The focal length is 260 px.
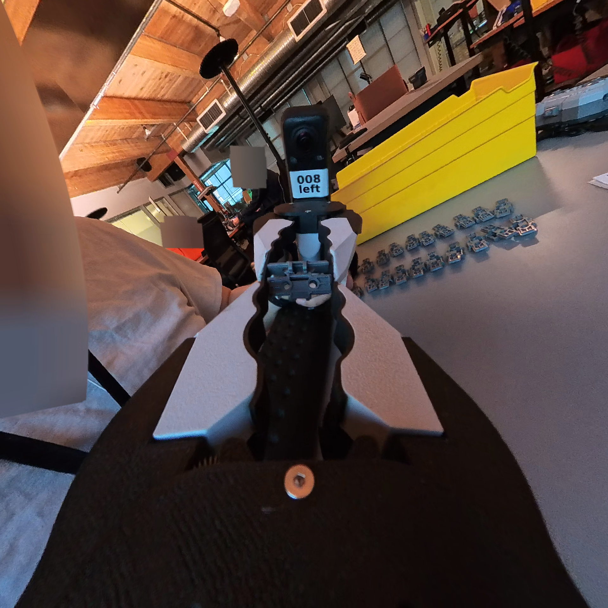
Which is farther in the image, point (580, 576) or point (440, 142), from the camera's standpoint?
point (440, 142)

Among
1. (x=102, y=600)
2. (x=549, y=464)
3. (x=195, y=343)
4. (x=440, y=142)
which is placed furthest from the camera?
(x=440, y=142)

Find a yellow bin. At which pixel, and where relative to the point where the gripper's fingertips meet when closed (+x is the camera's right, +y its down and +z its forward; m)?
(444, 158), offset (0.195, -0.187, 0.198)

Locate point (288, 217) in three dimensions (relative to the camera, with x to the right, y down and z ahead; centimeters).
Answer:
(-1.5, -8.4, 24.5)

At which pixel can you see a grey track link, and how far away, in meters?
(297, 283), 0.148 meters

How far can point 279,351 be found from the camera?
295 millimetres

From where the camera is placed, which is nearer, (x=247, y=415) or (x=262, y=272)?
(x=247, y=415)

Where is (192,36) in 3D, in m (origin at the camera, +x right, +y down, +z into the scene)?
(-1.829, -4.400, 4.192)

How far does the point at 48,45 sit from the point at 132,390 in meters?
4.013

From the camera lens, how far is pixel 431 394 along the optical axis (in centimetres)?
7.2

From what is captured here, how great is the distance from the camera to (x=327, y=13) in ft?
14.647

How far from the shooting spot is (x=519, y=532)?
0.047 metres

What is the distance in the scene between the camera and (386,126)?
1.298 metres

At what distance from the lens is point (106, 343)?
9.81 inches

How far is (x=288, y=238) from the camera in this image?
0.220 metres

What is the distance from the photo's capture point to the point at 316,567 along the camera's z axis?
40 mm

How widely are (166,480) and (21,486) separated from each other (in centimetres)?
22.2

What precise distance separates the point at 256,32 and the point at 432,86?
5.770 m

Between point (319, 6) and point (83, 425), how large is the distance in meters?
6.536
